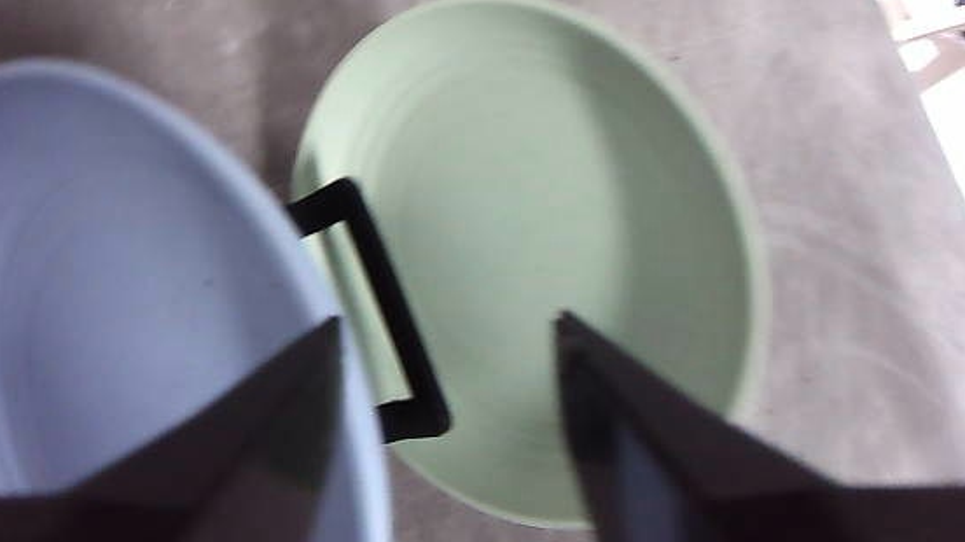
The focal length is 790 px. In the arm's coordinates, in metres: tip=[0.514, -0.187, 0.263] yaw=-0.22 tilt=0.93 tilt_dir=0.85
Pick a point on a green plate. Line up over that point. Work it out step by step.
Green plate: at (539, 173)
Spot straight below the gripper: (119, 472)
Offset right in the picture ≈ 0.113 m
Offset up in the picture ≈ 0.105 m
Picture right, in the arm's axes = (cos(yaw), sin(yaw)) = (cos(-0.22), sin(-0.22)) = (0.976, -0.218)
Picture up, in the arm's axes = (-sin(yaw), cos(yaw)) = (0.218, 0.976)
Move = offset right × picture right + offset up × picture up = 0.113 × (0.976, -0.218) + 0.105 × (0.218, 0.976) = (0.133, 0.078) m
Target = tip + move = (0.514, -0.187) + (0.133, 0.078) = (0.647, -0.109) m
Length of the move = √(0.133² + 0.078²) = 0.154 m
Lined up to begin with (within 0.02 m)? 0.154 ≥ 0.02, so no
